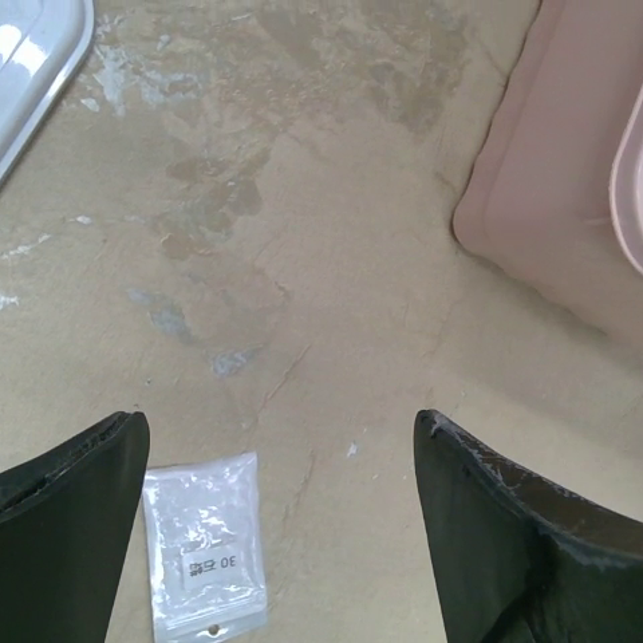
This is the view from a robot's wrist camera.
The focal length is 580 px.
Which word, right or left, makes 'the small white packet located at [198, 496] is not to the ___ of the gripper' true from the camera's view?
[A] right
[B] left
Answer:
[A]
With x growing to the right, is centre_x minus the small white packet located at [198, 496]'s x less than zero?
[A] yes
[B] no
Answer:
[B]
